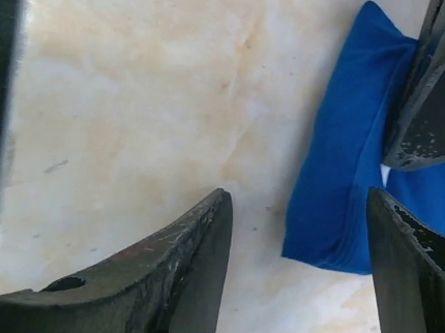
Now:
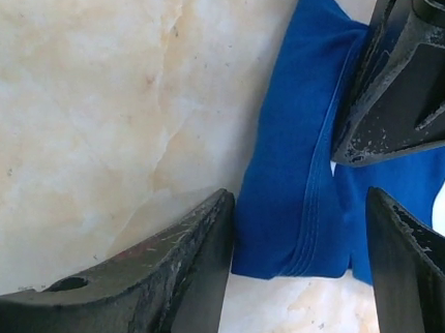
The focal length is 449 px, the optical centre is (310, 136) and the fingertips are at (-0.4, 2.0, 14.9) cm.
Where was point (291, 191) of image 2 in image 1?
[338, 189]
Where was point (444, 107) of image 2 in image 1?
out of view
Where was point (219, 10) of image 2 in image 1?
[286, 27]
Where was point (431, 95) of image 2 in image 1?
out of view
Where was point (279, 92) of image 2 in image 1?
[334, 98]
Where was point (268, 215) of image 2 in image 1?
[316, 210]
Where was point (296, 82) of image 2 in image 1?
[349, 89]
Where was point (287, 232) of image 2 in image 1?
[332, 225]
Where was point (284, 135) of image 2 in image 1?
[335, 137]
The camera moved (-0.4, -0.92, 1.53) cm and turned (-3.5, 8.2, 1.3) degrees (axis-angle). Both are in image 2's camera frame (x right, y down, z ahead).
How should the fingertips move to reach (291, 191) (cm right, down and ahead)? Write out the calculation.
In image 1: (338, 189)
Lens distortion: small
Without the rotation = (338, 189) rotated by (3.5, -8.2, -1.3) degrees = (275, 161)
Parallax in y = 161 - 191 = -30 px
Pixels from centre = 161 - 136 = 25 px
Depth = (focal length * move down - pixels from centre * move ahead) / parallax = (449 * (-0.92) - 25 * 1.53) / (-30) = (-413.08 - 38.25) / (-30) = -451.33 / (-30) = 15.0 cm
Right of the camera = (x - centre x) * depth / focal length = (291 - 310) * 15.0 / 449 = -0.6 cm
Down from the camera = (y - centre y) * depth / focal length = (191 - 136) * 15.0 / 449 = 1.8 cm
Offset = (right, down, depth) - fingertips = (-0.6, 1.8, 15.0) - (-0.4, 2.0, 14.9) = (-0.2, -0.2, 0.1) cm
Between the fingers? yes
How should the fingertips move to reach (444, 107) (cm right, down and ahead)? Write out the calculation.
In image 1: out of view, so can't triangulate
Estimated depth ~ 13.3 cm
Right of the camera = (x - centre x) * depth / focal length = (444 - 310) * 13.3 / 449 = 4.0 cm
Down from the camera = (y - centre y) * depth / focal length = (107 - 136) * 13.3 / 449 = -0.9 cm
Offset = (right, down, depth) - fingertips = (4.0, -0.9, 13.3) - (-0.4, 2.0, 14.9) = (4.4, -2.9, -1.6) cm
Between the fingers? no
